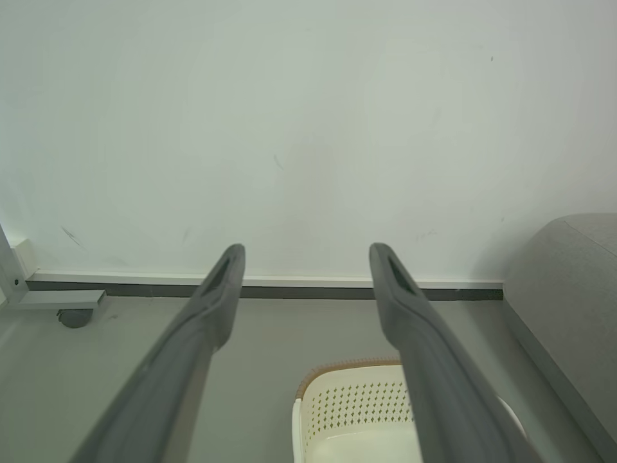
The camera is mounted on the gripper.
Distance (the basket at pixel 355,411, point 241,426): 19 cm
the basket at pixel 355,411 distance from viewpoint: 51 cm
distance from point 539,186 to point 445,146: 26 cm
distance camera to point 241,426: 51 cm
